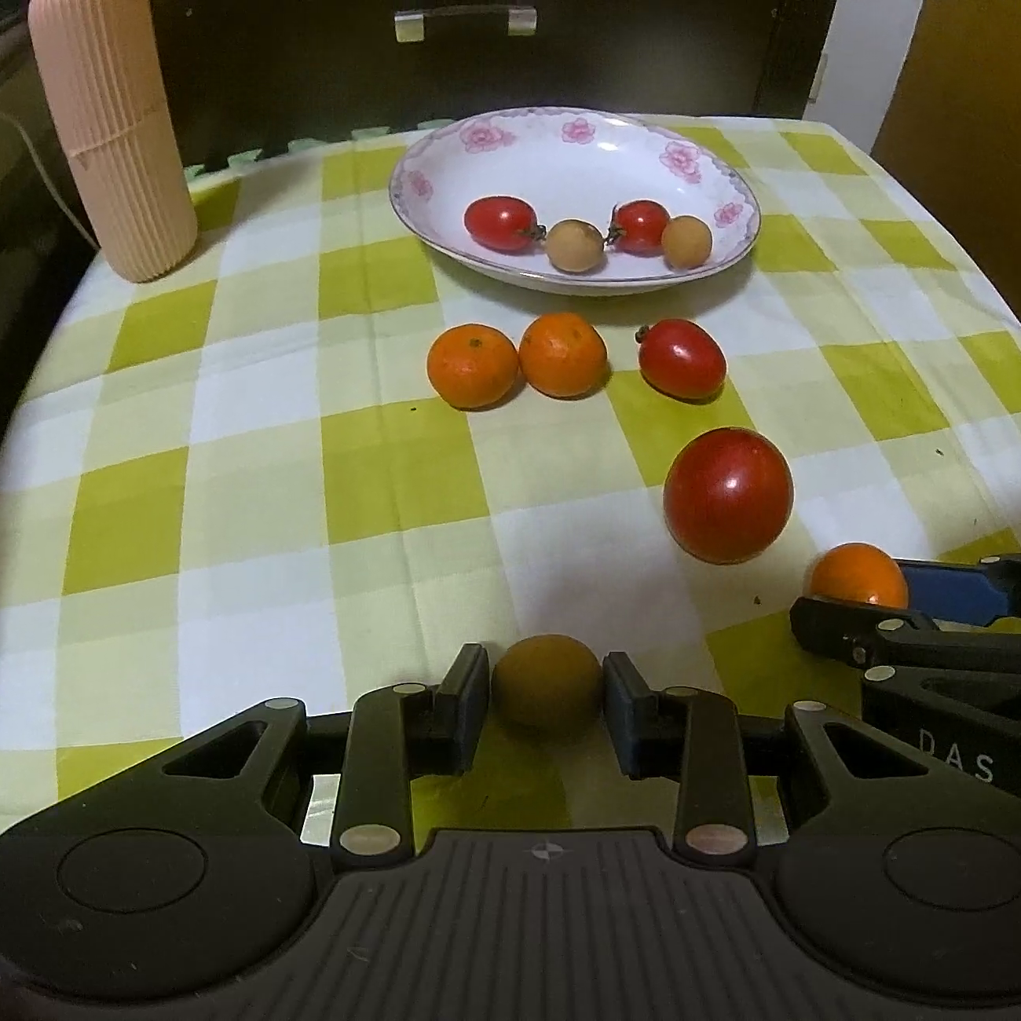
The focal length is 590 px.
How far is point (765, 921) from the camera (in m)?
0.046
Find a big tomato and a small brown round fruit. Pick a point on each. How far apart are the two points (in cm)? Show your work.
Big tomato: at (729, 496), depth ~ 16.5 cm
Small brown round fruit: at (548, 681), depth ~ 14.0 cm
Difference across the image ~ 7.0 cm
Depth difference = 16.5 - 14.0 = 2.5 cm
Total distance = sqrt(difference across the image**2 + depth difference**2) = sqrt(7.0**2 + 2.5**2) = 7.4 cm
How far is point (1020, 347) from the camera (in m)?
0.264
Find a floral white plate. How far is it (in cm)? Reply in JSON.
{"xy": [572, 130], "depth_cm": 29.0}
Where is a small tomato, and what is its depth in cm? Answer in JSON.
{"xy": [680, 360], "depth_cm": 20.8}
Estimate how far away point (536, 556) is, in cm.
18.7
